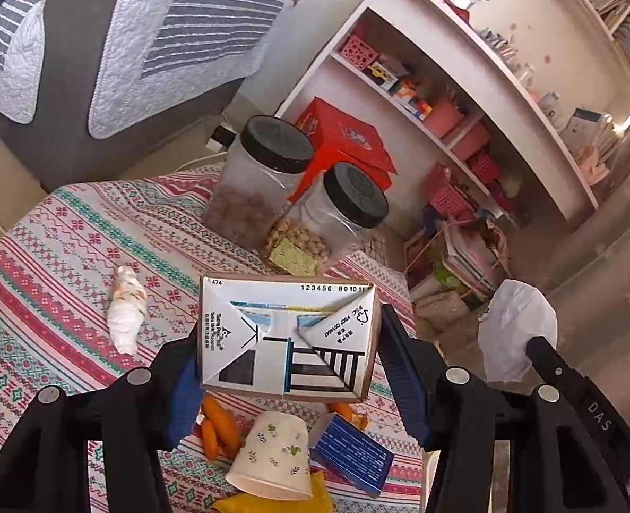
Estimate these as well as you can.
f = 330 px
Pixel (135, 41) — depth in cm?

34.1 cm

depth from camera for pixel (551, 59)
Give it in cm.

83.0 cm

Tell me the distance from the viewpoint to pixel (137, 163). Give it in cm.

71.6 cm

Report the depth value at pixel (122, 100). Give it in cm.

42.6 cm

